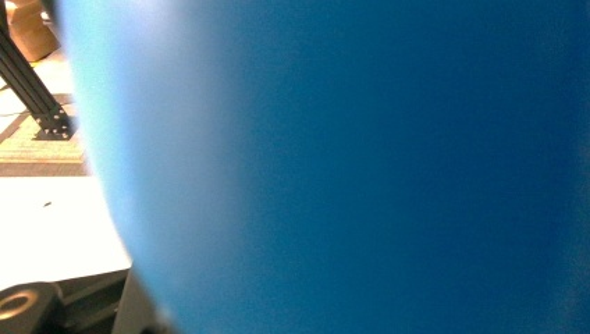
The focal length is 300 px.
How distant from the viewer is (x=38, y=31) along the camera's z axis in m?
1.853

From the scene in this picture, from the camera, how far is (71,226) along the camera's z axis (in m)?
1.069

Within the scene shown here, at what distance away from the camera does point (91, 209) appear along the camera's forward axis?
111.9cm

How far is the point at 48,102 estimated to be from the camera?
1.285 metres

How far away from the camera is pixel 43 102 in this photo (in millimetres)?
1273

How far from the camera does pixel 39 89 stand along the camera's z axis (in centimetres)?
124.7

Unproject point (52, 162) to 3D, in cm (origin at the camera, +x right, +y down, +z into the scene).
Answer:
(-103.8, -1.9, 128.4)

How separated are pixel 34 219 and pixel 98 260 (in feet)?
1.147

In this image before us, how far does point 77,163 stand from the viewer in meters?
1.278

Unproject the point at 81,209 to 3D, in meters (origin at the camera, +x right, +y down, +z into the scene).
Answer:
(-0.795, 0.160, 1.119)

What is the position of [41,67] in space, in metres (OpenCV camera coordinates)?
(-1.538, -0.602, 1.821)

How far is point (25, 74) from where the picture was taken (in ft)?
3.910

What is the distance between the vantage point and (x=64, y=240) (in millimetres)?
1027
